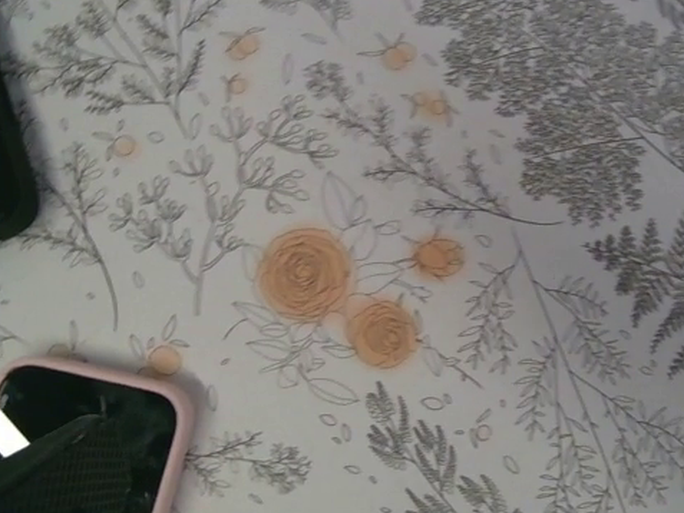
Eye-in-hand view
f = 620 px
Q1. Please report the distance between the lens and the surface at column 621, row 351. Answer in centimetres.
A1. It's about 24.7 cm away.

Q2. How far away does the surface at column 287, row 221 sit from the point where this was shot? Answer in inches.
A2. Approximately 10.4 in.

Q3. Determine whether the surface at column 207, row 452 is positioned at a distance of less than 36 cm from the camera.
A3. Yes.

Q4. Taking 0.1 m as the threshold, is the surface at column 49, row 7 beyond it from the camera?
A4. Yes.

